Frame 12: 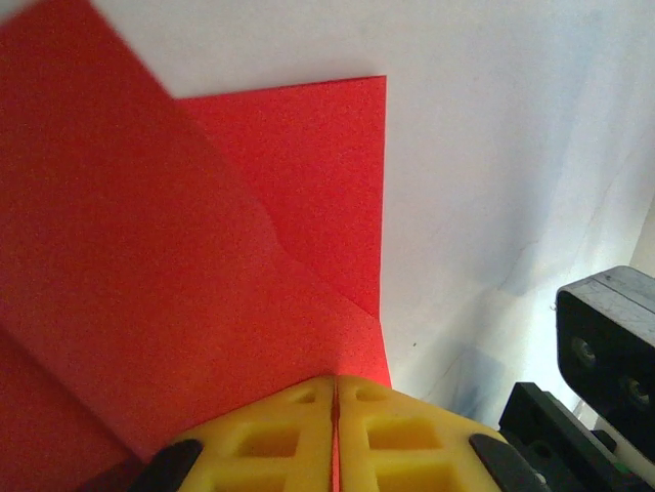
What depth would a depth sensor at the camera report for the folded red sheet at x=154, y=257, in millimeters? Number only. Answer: 53
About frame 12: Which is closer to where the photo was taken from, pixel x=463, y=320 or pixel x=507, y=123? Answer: pixel x=507, y=123
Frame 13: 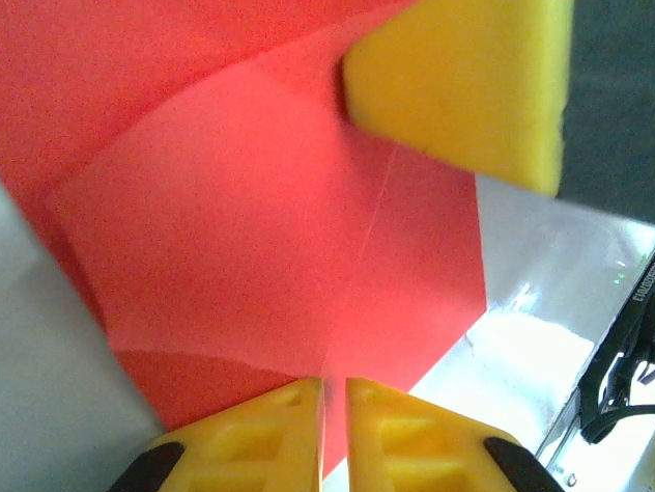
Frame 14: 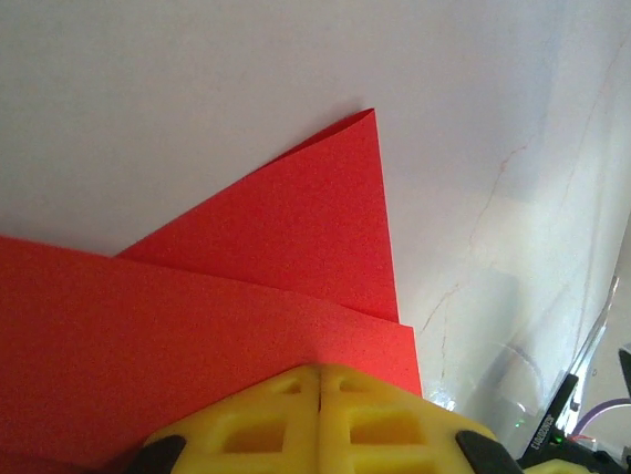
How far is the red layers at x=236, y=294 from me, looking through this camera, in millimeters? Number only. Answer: 72
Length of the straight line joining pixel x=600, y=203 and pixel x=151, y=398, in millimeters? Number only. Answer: 353
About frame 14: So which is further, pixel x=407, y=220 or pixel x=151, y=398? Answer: pixel x=407, y=220
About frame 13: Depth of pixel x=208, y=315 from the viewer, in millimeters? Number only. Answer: 71
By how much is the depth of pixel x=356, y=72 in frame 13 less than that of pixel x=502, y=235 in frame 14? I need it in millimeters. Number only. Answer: 94
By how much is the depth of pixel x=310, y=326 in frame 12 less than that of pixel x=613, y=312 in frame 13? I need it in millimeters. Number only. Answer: 179
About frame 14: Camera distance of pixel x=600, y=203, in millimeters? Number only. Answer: 322
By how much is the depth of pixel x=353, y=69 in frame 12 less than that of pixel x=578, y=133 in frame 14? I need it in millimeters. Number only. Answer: 145
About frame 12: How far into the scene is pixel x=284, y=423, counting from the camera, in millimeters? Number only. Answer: 70
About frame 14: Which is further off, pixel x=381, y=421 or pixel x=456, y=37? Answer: pixel x=456, y=37
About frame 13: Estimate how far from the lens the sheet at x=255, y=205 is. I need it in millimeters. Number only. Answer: 72
